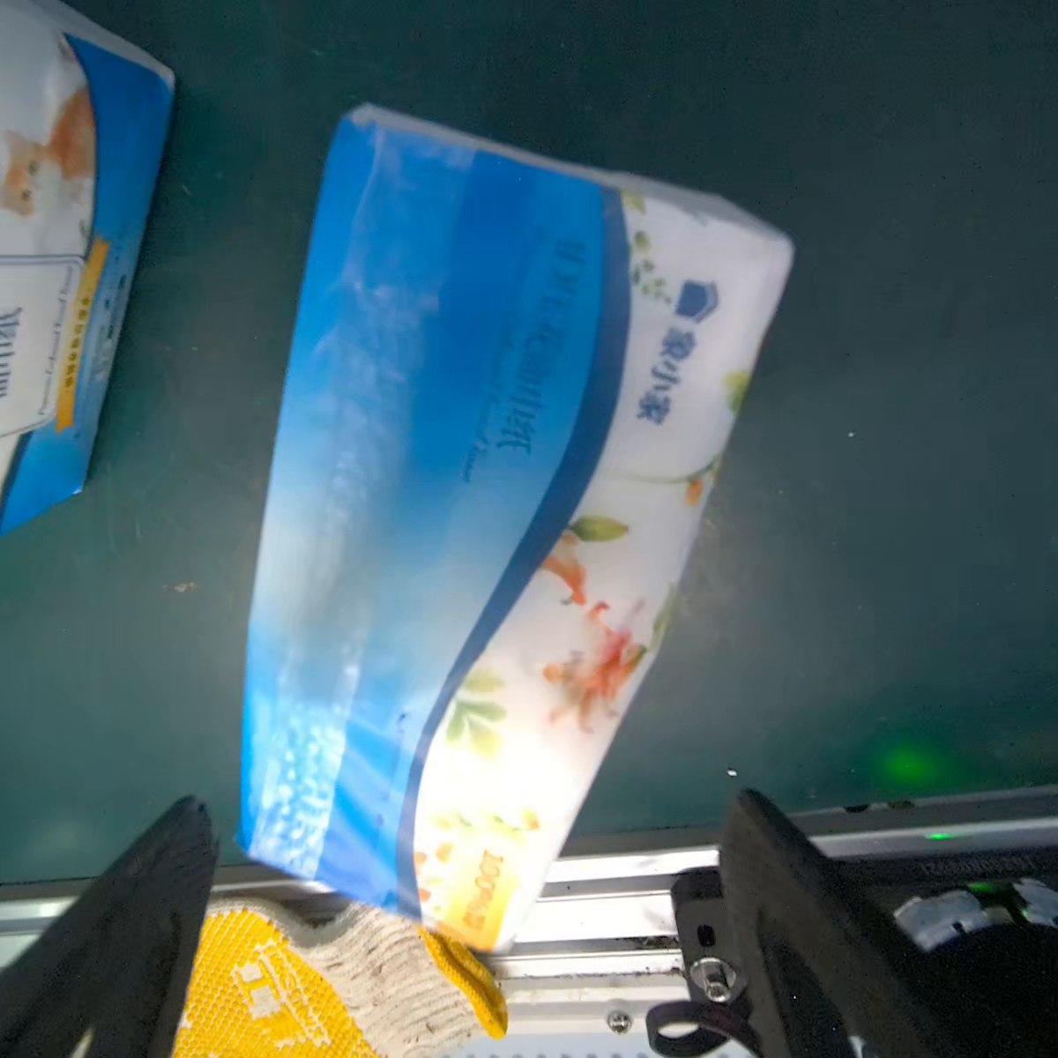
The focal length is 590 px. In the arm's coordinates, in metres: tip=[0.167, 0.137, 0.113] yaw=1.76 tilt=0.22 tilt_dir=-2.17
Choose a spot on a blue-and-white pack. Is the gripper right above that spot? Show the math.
Blue-and-white pack: pixel (536, 306)
Spot straight below the gripper: (464, 783)
Gap right in the image ~ 0.010 m
Gap up in the image ~ 0.078 m
Image right, in the arm's axes = (cos(yaw), sin(yaw)) = (cos(1.76), sin(1.76)) = (-0.188, 0.982)
Image up, in the arm's axes = (-sin(yaw), cos(yaw)) = (-0.982, -0.188)
Move = gap right * image right + gap up * image up = 0.010 * (-0.188, 0.982) + 0.078 * (-0.982, -0.188) = (-0.078, -0.005) m
Target = tip + move = (0.167, 0.137) + (-0.078, -0.005) = (0.089, 0.132) m
Distance to move = sqrt((-0.078)**2 + (-0.005)**2) = 0.078 m
Lined up (within 0.02 m)? 0.078 >= 0.02, so no
